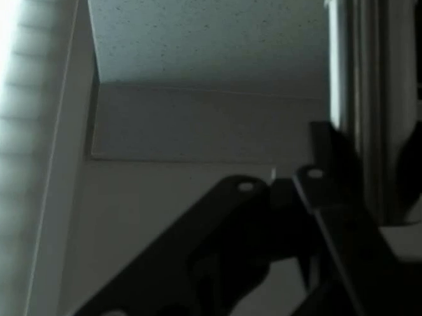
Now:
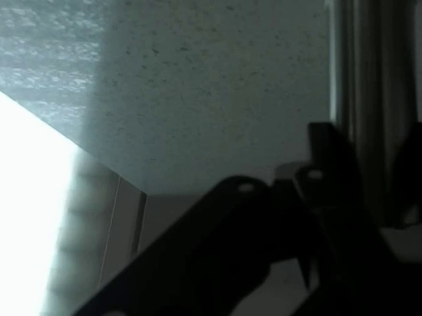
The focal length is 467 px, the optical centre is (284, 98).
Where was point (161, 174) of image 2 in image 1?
[140, 32]
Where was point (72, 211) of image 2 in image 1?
[3, 118]
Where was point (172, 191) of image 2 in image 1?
[133, 72]
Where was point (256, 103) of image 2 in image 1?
out of view
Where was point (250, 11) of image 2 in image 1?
out of view
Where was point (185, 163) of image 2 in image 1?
[176, 5]
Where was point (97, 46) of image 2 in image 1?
out of view
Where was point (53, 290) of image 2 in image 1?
out of view
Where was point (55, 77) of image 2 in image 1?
out of view
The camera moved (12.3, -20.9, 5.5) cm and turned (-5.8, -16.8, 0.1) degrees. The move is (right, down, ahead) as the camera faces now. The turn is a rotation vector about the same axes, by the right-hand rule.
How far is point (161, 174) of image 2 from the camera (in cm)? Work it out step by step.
Match in image 1: (140, 32)
Lens distortion: small
With the camera's turn undone = (140, 32) rotated by (5.8, 16.8, -0.1) degrees = (280, -13)
Parallax in y = -13 - 174 = -187 px
Pixels from centre = -13 - 98 = -111 px
Depth = (focal length × move down - pixels from centre × move ahead) / parallax = (467 × (-20.9) - (-111) × 5.5) / (-187) = (-9760.3 - (-610.5)) / (-187) = -9149.8 / (-187) = 48.9 cm
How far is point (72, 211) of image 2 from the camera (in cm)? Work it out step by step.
Match in image 1: (3, 118)
Lens distortion: small
With the camera's turn undone = (3, 118) rotated by (5.8, 16.8, -0.1) degrees = (165, 71)
Parallax in y = 71 - 211 = -140 px
Pixels from centre = 71 - 98 = -27 px
Depth = (focal length × move down - pixels from centre × move ahead) / parallax = (467 × (-20.9) - (-27) × 5.5) / (-140) = (-9760.3 - (-148.5)) / (-140) = -9611.8 / (-140) = 68.7 cm
